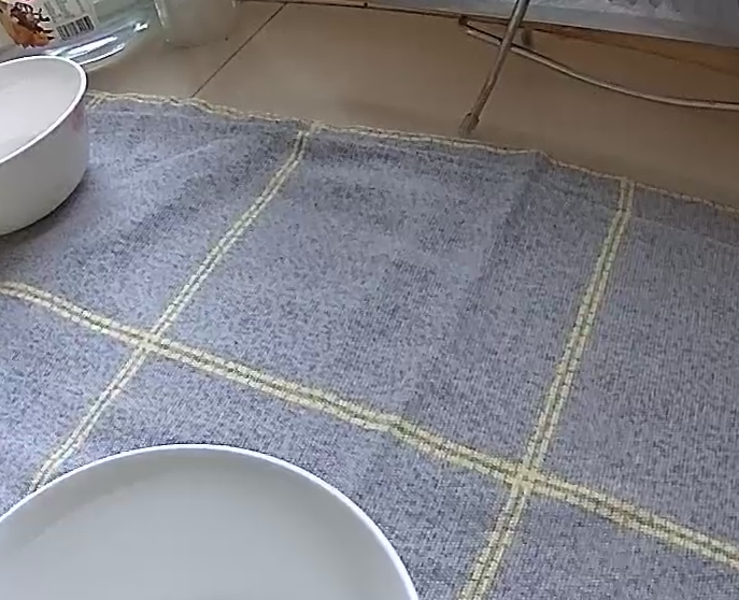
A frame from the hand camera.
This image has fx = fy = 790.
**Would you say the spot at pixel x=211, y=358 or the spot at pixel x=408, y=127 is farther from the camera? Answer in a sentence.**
Of the spot at pixel x=211, y=358 and the spot at pixel x=408, y=127, the one with the larger depth is the spot at pixel x=408, y=127.

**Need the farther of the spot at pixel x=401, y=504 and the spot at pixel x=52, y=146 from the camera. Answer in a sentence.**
Of the spot at pixel x=401, y=504 and the spot at pixel x=52, y=146, the more remote from the camera is the spot at pixel x=52, y=146.

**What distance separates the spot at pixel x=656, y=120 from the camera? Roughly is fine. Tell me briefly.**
The depth of the spot at pixel x=656, y=120 is 15 inches.

